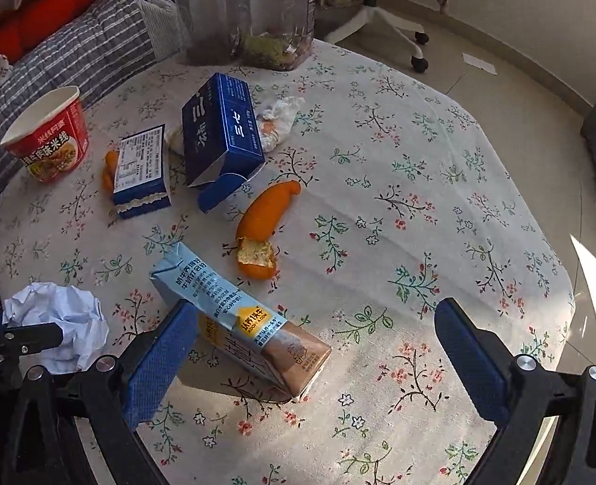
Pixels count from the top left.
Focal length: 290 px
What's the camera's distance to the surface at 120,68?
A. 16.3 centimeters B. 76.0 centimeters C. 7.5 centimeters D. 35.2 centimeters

D

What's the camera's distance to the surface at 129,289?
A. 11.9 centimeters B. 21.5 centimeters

B

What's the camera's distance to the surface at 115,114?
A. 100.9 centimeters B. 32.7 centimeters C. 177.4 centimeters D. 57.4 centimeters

B

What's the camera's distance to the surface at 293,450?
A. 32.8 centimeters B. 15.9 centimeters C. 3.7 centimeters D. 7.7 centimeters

B

